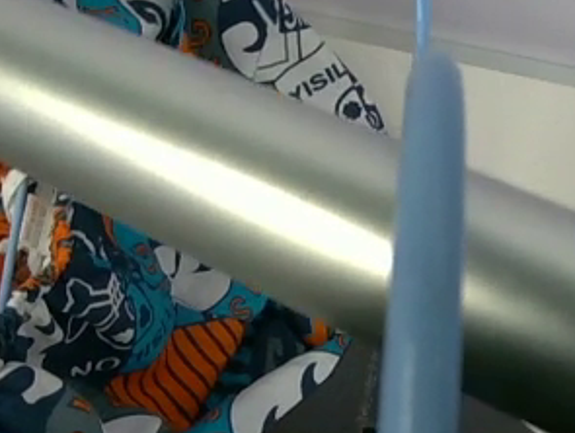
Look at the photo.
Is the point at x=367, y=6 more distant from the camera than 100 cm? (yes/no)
No
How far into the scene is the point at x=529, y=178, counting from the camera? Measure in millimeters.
~574 mm
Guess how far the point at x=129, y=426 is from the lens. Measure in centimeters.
~37.8 cm
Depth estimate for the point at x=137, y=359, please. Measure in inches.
~16.5 in
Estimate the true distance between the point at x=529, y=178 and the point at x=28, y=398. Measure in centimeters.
~40.4 cm
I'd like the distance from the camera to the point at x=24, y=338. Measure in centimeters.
~32.1 cm
